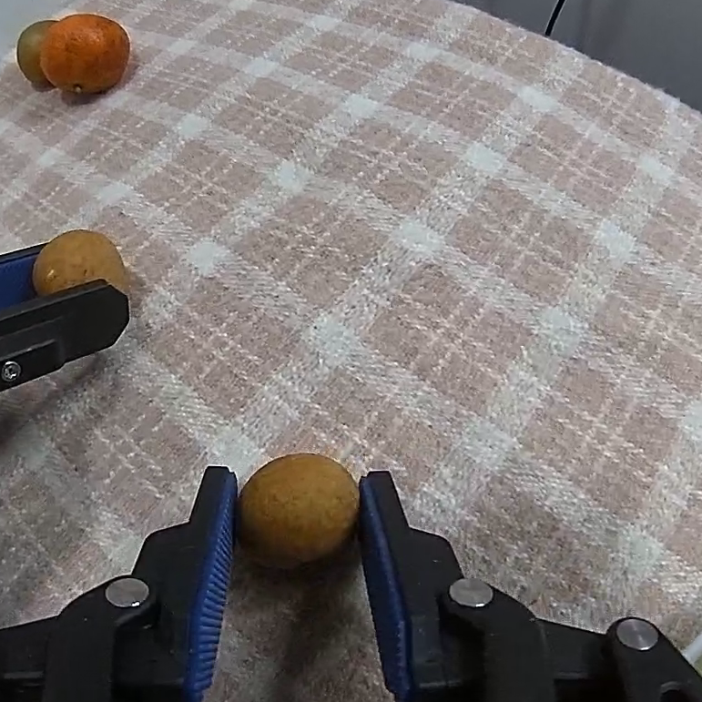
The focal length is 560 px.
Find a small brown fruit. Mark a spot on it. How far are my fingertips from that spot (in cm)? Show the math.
Where the fingertips would meet: at (296, 500), depth ≈ 12.9 cm
Small brown fruit: at (299, 503), depth ≈ 10.7 cm
Forward = object depth − fingertip depth = 10.7 − 12.9 = -2.2 cm
Right of the fingertips ≈ 0.0 cm
Down from the fingertips ≈ -0.6 cm
Total distance = √(forward² + right² + down²) = √((-2.2)² + 0.0² + (-0.6)²) = 2.3 cm
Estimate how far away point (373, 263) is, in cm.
15.5
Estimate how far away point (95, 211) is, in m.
0.18
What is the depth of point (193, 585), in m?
0.08
